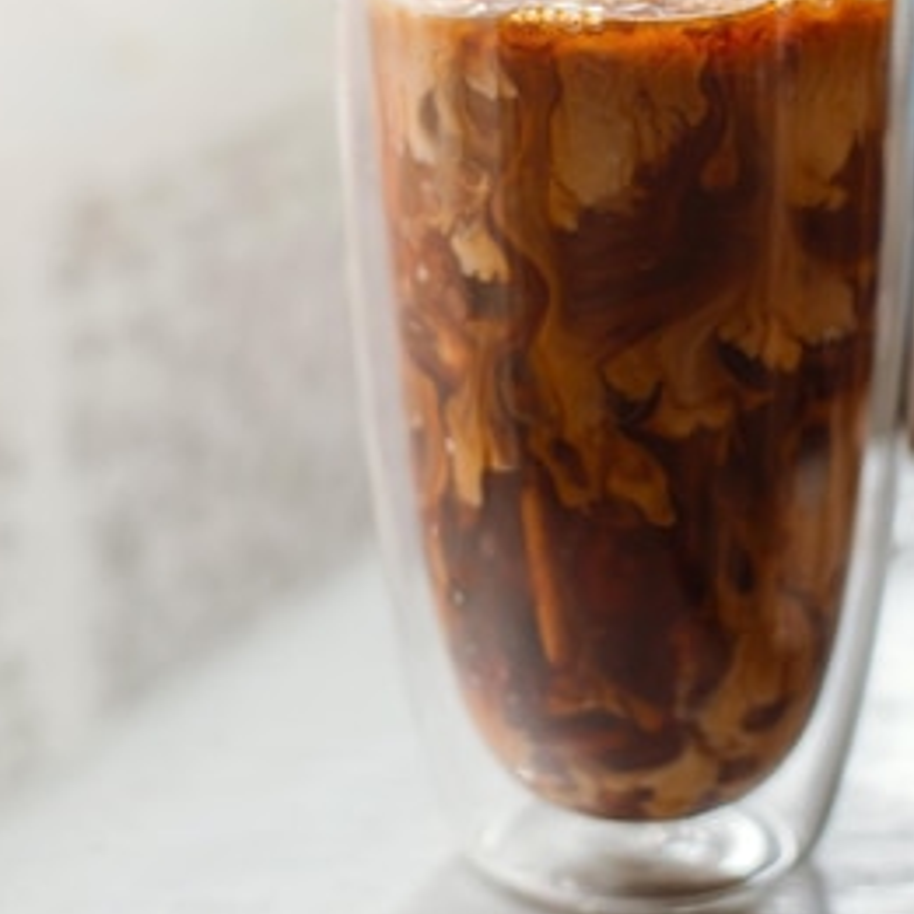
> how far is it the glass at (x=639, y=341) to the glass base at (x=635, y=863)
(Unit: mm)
82 mm
